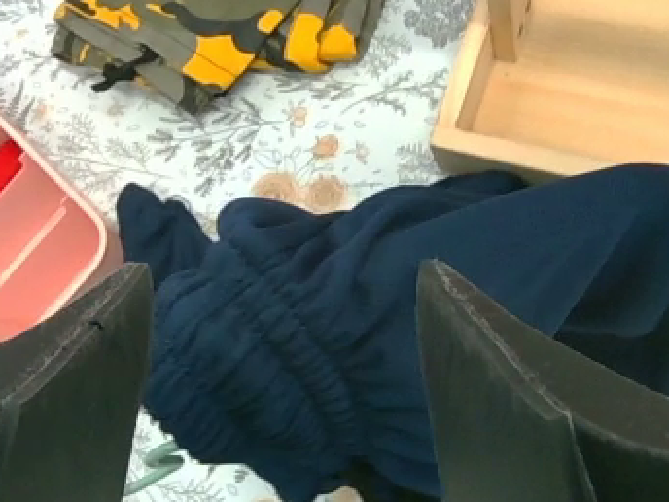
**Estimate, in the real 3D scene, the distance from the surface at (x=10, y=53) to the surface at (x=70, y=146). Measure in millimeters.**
Measured in 3D, the distance from the surface at (x=10, y=53) to the surface at (x=70, y=146) is 138 millimeters.

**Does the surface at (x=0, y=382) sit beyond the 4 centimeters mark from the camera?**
yes

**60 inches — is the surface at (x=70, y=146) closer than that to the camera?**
yes

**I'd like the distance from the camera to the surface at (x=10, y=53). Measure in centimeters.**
The camera sees the surface at (x=10, y=53) at a depth of 71.0 centimeters.

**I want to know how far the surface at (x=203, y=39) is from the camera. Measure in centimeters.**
From the lens, the surface at (x=203, y=39) is about 60.9 centimeters away.

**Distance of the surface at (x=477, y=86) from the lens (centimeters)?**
The distance from the camera to the surface at (x=477, y=86) is 53.9 centimeters.

